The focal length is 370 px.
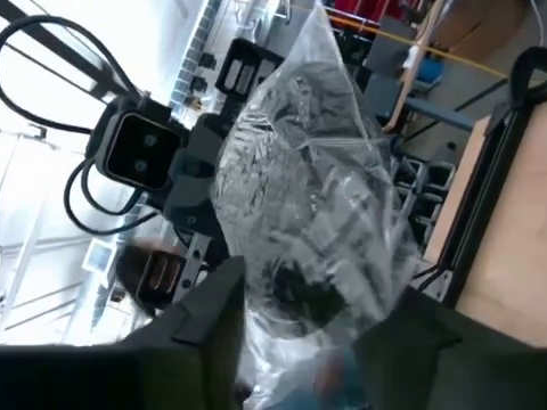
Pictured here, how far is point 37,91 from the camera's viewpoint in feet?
8.57

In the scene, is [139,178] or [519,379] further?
[139,178]

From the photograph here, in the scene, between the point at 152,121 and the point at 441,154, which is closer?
the point at 152,121

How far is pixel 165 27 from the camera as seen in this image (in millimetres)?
3548

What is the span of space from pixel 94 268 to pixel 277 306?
4.35 m

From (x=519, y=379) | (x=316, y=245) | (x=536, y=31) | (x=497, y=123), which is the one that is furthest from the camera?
(x=536, y=31)

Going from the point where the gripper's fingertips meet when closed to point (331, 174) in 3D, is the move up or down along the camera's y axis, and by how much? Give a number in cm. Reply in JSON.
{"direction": "up", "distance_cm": 2.7}

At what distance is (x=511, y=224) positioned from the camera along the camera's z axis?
1.701 ft

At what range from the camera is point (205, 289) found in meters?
0.08

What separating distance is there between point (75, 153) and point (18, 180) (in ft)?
1.96

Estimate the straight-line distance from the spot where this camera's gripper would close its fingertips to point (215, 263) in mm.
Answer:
146

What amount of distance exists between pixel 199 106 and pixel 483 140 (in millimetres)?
3967

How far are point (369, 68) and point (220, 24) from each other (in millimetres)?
2836

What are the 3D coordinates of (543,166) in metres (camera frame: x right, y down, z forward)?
(0.354, -0.050, 0.500)

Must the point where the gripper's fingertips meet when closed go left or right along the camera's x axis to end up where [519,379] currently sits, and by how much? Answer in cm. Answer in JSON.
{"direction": "right", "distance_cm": 2.4}

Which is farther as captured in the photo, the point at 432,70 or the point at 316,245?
the point at 432,70

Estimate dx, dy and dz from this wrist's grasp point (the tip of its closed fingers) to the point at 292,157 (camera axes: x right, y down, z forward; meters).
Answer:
(0.001, -0.034, 0.002)

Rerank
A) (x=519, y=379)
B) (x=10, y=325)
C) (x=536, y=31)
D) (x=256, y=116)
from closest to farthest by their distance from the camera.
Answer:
(x=519, y=379)
(x=256, y=116)
(x=536, y=31)
(x=10, y=325)

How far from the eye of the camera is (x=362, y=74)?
2.19 meters

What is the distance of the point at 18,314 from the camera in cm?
327.2

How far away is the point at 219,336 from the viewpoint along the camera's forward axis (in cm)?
6.7

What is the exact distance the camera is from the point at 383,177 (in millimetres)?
89

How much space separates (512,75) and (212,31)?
14.281ft

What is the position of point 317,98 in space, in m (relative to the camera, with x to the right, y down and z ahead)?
(0.013, -0.032, 0.113)

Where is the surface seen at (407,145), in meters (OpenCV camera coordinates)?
(1.572, -0.705, 4.425)

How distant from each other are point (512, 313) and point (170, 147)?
440mm

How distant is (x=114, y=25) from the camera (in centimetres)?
287.7
